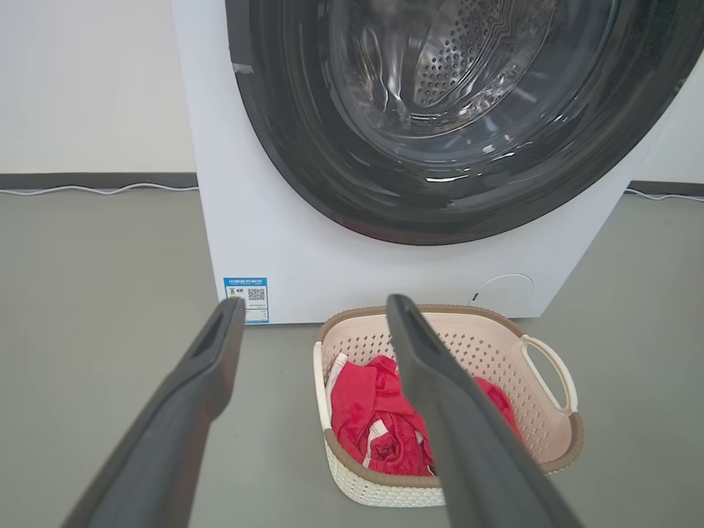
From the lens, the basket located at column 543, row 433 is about 447 mm away.
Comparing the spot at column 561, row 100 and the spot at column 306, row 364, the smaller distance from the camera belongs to the spot at column 561, row 100.
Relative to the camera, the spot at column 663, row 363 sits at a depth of 689 mm.
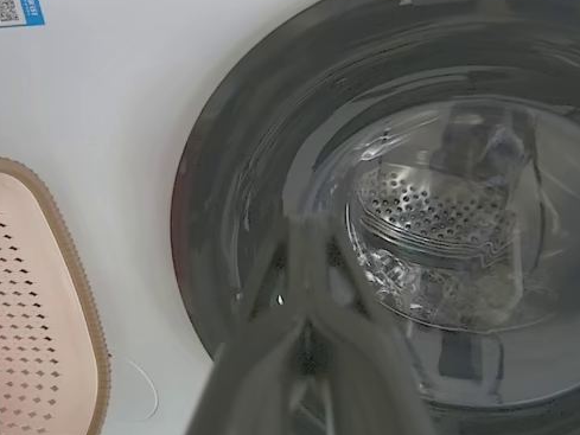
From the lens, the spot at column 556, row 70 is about 408 mm away.
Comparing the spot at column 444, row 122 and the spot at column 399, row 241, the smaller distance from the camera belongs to the spot at column 444, row 122.
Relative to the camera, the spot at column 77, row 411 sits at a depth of 560 mm.
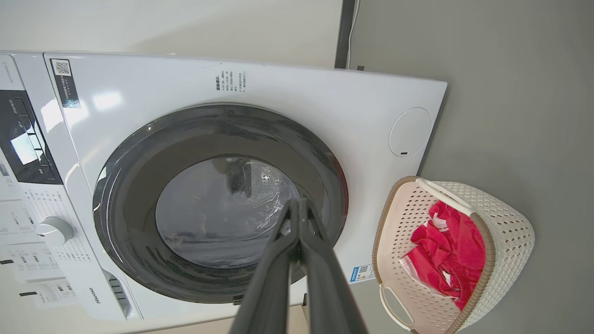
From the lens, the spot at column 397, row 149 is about 505 mm away.
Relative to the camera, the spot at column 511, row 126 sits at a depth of 361 mm.
